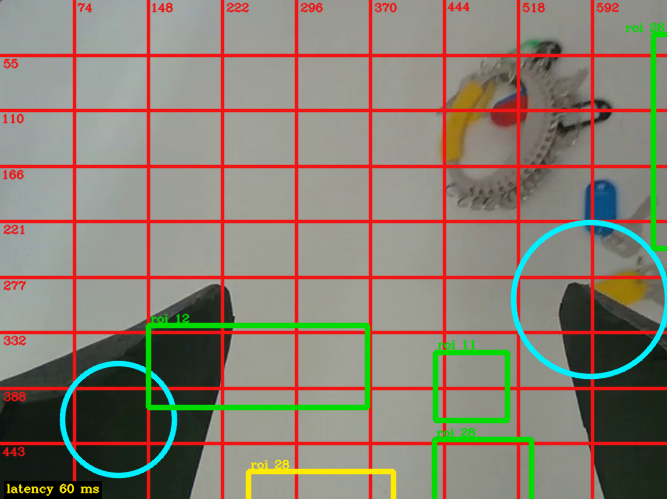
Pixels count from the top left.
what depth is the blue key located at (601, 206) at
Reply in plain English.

The distance between the lens and the blue key located at (601, 206) is 40.4 centimeters.

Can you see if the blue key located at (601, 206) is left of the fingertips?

No.

